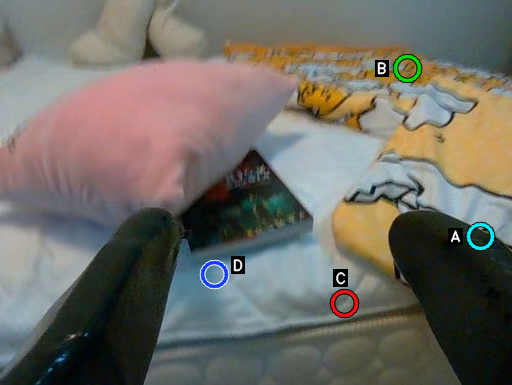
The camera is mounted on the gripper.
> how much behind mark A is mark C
310 mm
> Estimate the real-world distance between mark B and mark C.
999 mm
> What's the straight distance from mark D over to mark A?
319 mm
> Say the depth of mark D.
370 mm
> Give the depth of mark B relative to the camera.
1134 mm
